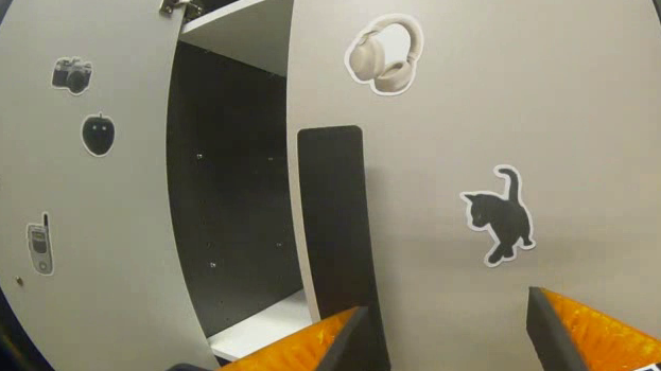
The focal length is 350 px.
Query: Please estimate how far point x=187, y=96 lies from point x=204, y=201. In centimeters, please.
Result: It's about 16 centimeters.
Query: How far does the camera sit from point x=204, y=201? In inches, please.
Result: Estimated at 18 inches.
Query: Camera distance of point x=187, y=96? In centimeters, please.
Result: The depth is 41 centimeters.
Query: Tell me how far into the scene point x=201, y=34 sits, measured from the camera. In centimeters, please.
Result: About 38 centimeters.
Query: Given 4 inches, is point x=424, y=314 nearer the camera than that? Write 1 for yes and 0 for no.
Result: 0
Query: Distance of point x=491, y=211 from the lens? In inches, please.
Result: I'd estimate 8 inches.
